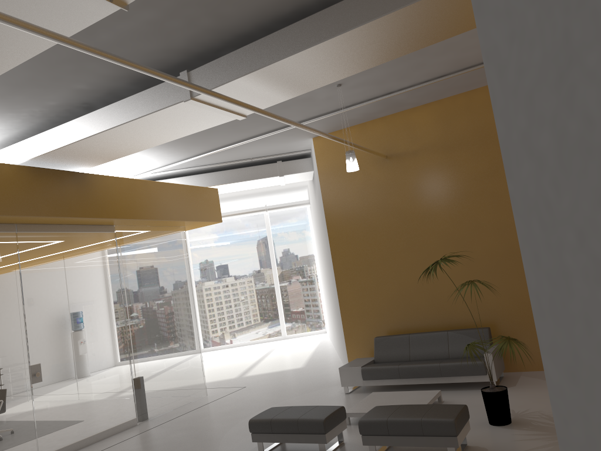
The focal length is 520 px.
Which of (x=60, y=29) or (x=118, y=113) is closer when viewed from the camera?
(x=60, y=29)

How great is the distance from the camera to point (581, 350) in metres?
1.28

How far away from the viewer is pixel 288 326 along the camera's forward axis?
686 inches

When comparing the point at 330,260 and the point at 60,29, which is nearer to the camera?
the point at 60,29

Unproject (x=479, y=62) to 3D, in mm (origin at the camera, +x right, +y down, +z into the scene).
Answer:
(2485, -2265, 7237)

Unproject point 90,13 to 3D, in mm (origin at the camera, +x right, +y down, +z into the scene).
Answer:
(-1569, -1577, 3881)

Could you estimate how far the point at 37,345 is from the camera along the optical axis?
23.7 ft

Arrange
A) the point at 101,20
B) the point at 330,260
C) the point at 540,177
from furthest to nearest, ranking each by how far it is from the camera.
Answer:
the point at 330,260 > the point at 101,20 > the point at 540,177

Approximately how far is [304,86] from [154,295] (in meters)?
5.15

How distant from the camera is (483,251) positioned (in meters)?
8.29

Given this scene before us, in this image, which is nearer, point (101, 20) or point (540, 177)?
point (540, 177)

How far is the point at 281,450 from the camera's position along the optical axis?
606cm

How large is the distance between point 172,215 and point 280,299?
8.75 metres

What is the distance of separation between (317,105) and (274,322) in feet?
35.4

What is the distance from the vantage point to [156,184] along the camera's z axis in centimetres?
909

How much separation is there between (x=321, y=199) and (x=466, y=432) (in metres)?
5.60

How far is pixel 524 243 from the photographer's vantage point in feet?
4.94

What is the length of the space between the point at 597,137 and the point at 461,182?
7.67 metres

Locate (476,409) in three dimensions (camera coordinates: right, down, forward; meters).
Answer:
(2.18, 2.28, 6.45)

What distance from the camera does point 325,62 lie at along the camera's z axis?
5288 mm

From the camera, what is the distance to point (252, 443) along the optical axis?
21.3 ft

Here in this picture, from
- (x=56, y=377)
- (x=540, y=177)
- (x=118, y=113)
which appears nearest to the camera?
(x=540, y=177)

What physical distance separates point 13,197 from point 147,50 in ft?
9.59
